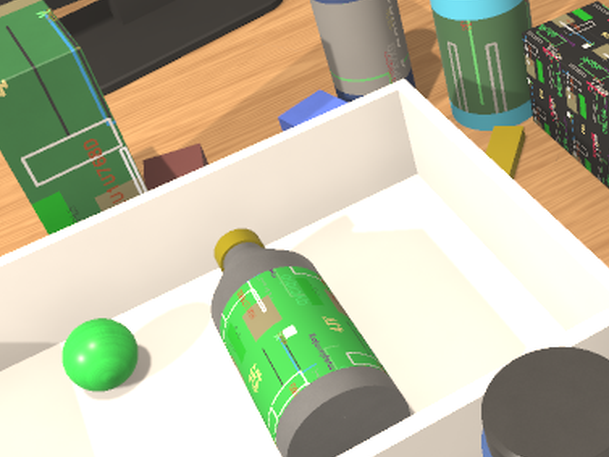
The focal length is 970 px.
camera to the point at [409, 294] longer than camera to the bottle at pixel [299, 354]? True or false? true
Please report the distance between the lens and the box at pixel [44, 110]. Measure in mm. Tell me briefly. Approximately 573 mm.
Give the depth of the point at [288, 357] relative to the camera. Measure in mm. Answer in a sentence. Its depth is about 491 mm.
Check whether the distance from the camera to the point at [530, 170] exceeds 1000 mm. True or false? false
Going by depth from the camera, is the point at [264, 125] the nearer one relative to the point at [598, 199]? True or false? false
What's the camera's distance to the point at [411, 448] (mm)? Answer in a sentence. That's 432 mm.
